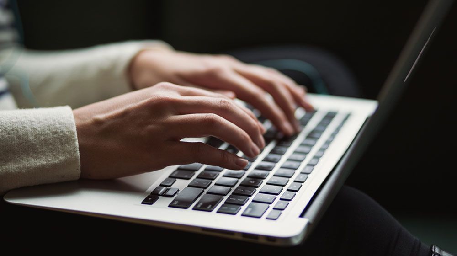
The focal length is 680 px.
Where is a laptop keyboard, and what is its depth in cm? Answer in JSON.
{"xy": [251, 177], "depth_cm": 58.8}
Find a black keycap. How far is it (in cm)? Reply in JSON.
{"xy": [186, 197], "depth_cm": 55.2}
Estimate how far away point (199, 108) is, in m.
0.59
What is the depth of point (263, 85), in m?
0.75
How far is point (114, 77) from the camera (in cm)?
82.2
